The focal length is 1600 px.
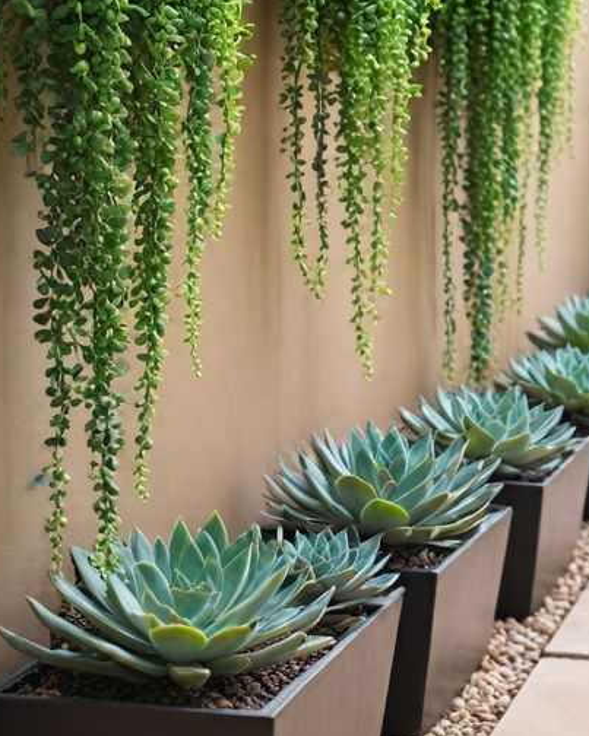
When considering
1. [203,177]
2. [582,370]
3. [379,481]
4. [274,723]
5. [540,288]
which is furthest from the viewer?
[540,288]

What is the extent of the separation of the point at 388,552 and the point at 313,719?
30.0 inches

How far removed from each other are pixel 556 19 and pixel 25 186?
2183mm

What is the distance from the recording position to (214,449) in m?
3.08

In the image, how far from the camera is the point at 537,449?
3.54 meters

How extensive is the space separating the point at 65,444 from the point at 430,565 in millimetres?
887

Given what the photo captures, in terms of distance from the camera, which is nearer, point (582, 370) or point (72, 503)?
point (72, 503)

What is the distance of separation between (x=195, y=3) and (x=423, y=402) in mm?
1595

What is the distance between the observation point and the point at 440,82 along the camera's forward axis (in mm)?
4076

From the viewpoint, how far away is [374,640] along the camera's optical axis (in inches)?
98.1

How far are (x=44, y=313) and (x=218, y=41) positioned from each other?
0.47 meters

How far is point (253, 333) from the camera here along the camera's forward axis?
3.25 metres

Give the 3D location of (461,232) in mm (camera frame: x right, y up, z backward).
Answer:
(477, 387, -4556)

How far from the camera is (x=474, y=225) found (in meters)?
4.11

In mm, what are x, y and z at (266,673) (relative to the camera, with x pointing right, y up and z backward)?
(-39, -431, -2280)

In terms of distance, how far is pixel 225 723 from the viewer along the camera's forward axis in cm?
205

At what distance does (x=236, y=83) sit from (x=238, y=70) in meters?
0.03

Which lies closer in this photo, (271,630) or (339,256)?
(271,630)

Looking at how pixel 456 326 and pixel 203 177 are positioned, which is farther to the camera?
pixel 456 326

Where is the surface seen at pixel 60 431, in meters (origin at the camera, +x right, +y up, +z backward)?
(-0.32, -0.09, -2.21)

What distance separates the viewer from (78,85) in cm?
207

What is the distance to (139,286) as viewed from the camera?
2.23 metres

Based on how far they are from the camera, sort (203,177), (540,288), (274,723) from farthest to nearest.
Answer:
(540,288)
(203,177)
(274,723)
